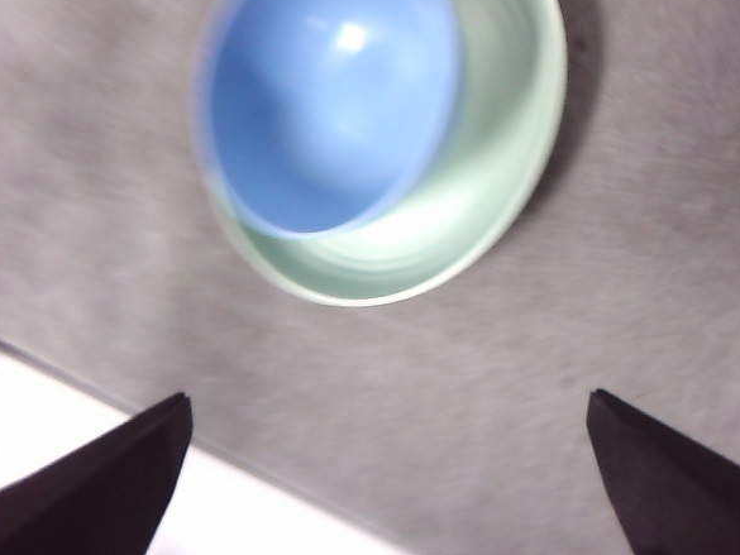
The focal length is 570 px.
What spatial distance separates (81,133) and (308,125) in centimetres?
21.2

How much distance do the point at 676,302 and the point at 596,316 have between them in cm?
3.2

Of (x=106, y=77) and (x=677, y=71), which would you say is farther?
(x=106, y=77)

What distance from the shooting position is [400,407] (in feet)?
0.978

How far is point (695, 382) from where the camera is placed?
229mm

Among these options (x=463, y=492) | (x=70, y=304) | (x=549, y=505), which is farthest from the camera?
(x=70, y=304)

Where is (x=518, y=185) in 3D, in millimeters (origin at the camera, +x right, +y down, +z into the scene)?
(65, -40, 247)

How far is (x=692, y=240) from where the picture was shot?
0.752 ft

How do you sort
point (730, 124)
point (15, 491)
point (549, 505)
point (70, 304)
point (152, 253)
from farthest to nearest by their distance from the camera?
point (70, 304), point (152, 253), point (549, 505), point (730, 124), point (15, 491)

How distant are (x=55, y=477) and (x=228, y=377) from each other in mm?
277

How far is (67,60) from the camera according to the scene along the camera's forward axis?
443 millimetres

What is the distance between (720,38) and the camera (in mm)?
225

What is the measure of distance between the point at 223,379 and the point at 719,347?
27.1 cm

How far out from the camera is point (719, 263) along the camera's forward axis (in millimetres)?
224

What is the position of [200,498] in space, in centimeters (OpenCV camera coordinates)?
(-10.8, 14.2, 37.2)

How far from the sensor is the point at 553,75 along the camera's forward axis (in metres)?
0.242

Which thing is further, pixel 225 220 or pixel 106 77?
pixel 106 77

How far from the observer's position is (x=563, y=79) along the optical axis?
0.257 meters

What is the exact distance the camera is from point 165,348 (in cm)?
38.8

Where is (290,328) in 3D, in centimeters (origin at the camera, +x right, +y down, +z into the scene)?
(-4.7, 3.0, 33.6)

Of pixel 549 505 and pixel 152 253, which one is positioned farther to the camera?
pixel 152 253

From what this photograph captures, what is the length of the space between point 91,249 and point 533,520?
1.146ft

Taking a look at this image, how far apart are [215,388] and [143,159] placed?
0.542ft
